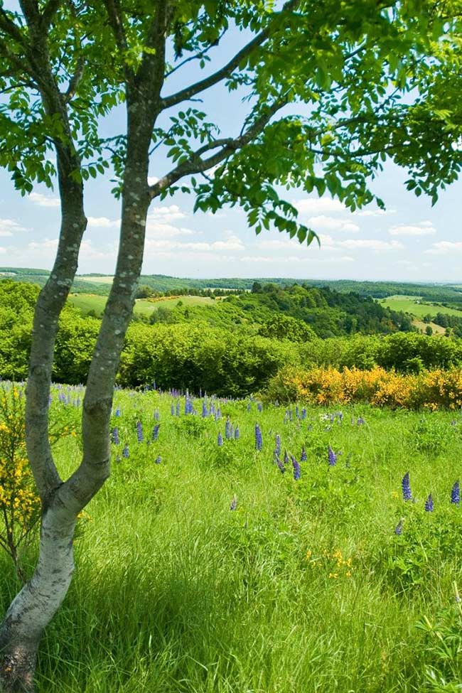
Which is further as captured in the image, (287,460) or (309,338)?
(309,338)

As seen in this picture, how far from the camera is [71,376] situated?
2381cm

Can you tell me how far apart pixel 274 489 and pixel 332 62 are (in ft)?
13.1

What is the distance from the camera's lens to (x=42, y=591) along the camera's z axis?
8.06ft

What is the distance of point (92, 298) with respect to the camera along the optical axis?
172 feet

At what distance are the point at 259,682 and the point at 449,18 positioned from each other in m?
3.84

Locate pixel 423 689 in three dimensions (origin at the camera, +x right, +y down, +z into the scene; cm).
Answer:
(96, 170, 223)

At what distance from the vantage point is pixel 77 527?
11.5 feet

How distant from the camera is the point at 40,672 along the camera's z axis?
254 cm

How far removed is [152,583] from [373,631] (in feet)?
4.75

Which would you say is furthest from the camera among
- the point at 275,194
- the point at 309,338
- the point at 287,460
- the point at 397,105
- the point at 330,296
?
the point at 330,296

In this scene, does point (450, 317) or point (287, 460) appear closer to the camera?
point (287, 460)

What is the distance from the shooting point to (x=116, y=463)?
17.2 feet

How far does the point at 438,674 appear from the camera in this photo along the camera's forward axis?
2.29 metres

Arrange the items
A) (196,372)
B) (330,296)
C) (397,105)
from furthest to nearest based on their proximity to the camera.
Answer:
(330,296) > (196,372) > (397,105)

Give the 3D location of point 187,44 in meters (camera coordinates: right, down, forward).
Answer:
(-0.31, -2.15, 3.21)

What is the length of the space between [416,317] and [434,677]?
60.9 meters

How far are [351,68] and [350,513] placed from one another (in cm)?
348

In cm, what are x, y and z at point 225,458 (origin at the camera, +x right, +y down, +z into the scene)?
(-7, 143, 577)

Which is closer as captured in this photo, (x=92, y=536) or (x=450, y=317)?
(x=92, y=536)

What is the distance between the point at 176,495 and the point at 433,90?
13.8 feet

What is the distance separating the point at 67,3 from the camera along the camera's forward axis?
118 inches

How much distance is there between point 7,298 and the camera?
36.2 m
